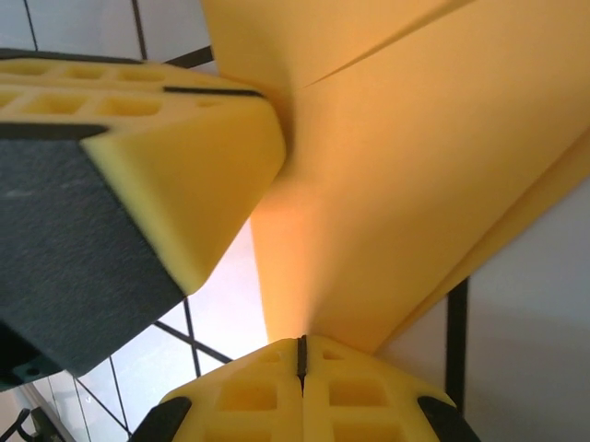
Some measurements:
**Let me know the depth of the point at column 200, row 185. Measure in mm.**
The depth is 66mm.

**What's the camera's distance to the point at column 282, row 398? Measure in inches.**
Maybe 2.5in.

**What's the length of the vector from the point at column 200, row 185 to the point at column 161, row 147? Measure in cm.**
About 1.0cm, straight-line.

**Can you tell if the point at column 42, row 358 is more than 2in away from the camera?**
Yep

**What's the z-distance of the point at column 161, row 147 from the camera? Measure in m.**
0.058m, roughly.

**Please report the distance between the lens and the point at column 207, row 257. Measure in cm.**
I'd estimate 7.1cm.

